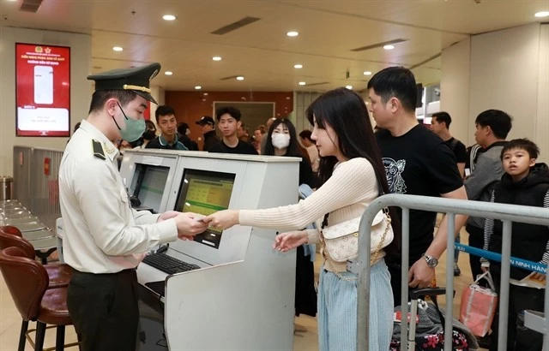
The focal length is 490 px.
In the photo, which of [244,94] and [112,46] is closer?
[112,46]

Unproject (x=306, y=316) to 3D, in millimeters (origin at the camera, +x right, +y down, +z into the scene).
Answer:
(261, 1146, 3967)

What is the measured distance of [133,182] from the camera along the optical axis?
3271mm

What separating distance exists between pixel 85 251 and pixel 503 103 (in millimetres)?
7025

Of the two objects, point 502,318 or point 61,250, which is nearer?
point 502,318

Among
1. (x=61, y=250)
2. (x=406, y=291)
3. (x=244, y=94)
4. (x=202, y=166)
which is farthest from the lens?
(x=244, y=94)

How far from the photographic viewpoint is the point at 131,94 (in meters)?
1.88

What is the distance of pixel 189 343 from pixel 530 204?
218 centimetres

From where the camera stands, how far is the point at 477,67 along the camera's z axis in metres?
7.71

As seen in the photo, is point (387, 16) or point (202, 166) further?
point (387, 16)

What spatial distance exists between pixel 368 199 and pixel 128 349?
108cm

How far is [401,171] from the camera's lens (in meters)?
2.04

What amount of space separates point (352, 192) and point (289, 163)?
0.67 m

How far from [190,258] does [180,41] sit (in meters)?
6.64

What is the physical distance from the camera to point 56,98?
24.1 ft

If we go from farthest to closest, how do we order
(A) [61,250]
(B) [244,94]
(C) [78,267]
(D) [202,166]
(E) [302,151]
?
(B) [244,94] > (E) [302,151] > (A) [61,250] > (D) [202,166] > (C) [78,267]

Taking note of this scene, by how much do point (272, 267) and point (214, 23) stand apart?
17.9 feet

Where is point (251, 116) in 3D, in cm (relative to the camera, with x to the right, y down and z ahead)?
(-79, -204, 1694)

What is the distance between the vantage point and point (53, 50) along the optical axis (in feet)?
23.9

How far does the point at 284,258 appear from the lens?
2303 mm

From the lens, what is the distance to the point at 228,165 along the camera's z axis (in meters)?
2.32

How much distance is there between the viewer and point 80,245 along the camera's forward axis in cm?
177

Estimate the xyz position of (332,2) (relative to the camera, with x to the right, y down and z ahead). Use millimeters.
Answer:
(697, -2082, 5883)
